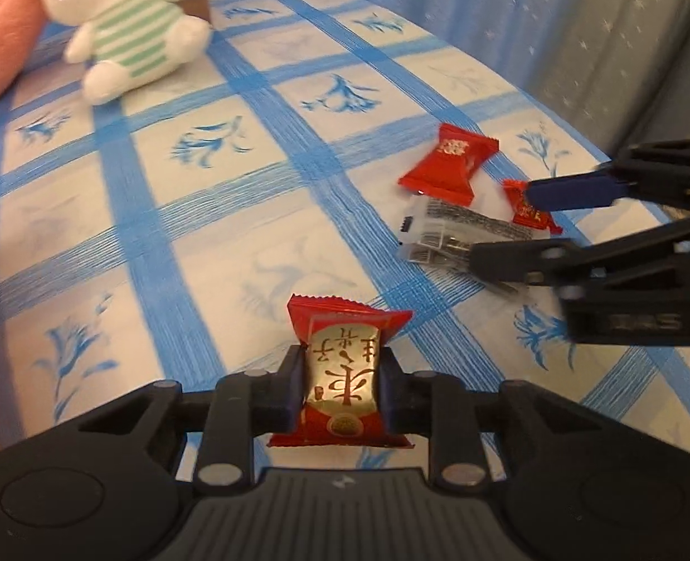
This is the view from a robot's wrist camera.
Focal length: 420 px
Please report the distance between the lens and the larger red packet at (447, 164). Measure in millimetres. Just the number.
246
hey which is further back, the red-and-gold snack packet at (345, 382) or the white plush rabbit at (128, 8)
white plush rabbit
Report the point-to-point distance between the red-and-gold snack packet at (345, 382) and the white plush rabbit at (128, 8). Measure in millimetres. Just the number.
309
